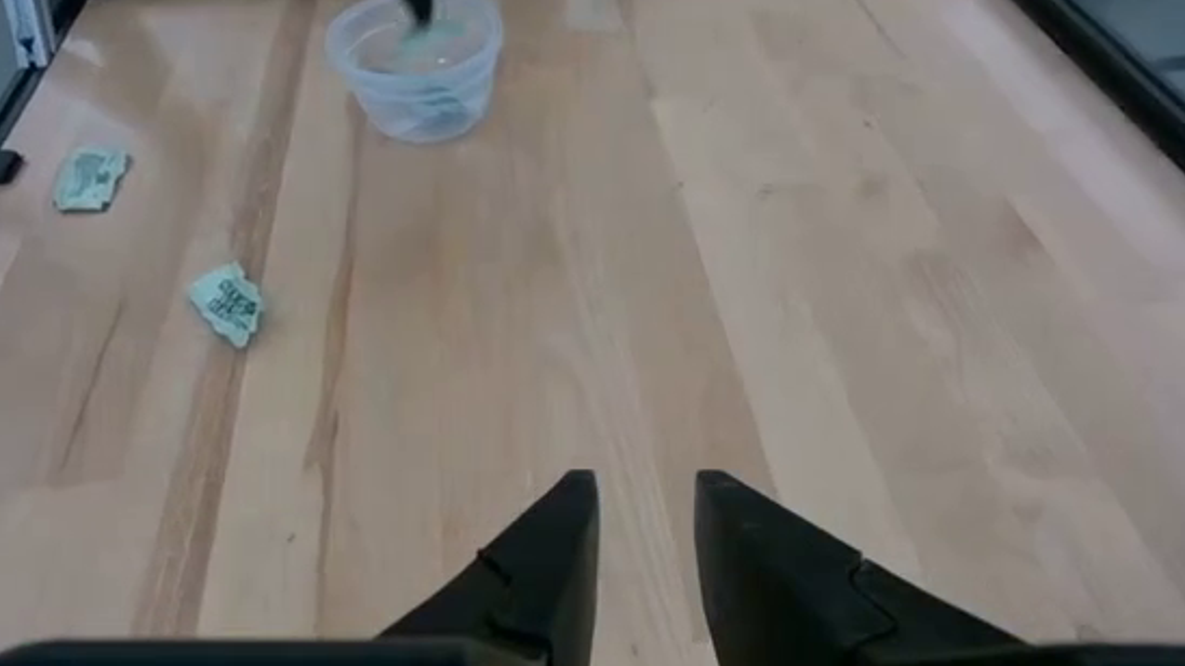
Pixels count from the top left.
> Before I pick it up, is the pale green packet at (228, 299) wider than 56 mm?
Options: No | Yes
No
